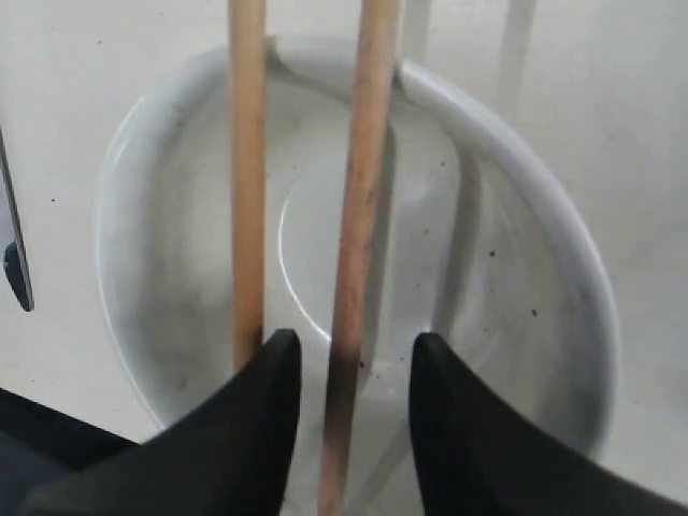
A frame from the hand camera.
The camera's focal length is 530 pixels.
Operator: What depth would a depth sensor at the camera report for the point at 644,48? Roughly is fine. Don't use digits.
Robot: Twelve centimetres
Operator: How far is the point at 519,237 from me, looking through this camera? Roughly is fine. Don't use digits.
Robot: Fourteen centimetres
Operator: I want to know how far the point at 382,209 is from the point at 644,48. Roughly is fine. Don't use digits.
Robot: Seven centimetres
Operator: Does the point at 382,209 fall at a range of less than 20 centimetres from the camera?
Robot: Yes
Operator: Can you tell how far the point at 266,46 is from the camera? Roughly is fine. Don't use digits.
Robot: Ten centimetres
